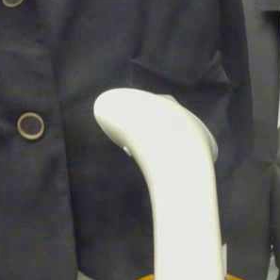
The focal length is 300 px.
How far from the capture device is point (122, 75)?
0.245 metres

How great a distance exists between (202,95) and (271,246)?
3.016 ft

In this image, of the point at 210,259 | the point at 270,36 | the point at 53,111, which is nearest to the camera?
the point at 210,259

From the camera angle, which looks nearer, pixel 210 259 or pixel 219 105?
pixel 210 259

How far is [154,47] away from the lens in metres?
0.246

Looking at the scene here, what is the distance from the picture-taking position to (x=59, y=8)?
0.220 meters

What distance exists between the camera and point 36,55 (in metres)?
0.221

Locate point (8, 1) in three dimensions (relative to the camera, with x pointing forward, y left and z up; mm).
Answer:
(205, 113, 129)

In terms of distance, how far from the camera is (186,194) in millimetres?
127

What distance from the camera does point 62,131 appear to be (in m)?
0.242

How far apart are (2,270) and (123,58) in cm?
24.6

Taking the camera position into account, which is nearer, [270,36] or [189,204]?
[189,204]

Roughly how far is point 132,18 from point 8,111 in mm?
132

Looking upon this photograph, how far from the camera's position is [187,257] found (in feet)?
0.350

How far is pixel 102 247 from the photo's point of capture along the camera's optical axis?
0.275 metres

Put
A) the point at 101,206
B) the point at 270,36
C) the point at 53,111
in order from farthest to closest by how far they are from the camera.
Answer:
the point at 270,36 > the point at 101,206 > the point at 53,111

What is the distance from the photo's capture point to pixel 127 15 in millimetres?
237

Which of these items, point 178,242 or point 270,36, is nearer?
point 178,242

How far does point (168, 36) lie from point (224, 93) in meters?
0.079

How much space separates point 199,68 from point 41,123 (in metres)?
0.142

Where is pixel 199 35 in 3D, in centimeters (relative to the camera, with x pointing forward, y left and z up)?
(25.3, -4.9, 10.8)

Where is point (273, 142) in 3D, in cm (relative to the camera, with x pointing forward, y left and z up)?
(86.3, -40.5, -0.7)

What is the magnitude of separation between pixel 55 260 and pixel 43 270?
0.063 ft
